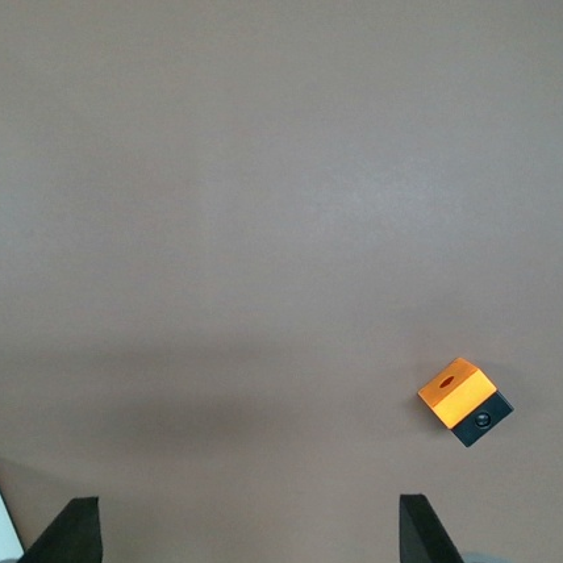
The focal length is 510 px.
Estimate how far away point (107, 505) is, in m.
0.686
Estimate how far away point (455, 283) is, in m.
0.636
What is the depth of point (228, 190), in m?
0.631
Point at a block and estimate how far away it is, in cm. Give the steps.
Location: (462, 397)
Endpoints: (441, 371), (490, 429)
Span in the image = √((490 − 441)² + (429 − 371)²) = 76 px
Actual span ≈ 8.9 cm
Depth = focal length × actual span / span in the image = 510 × 8.9 / 76 = 59.7 cm
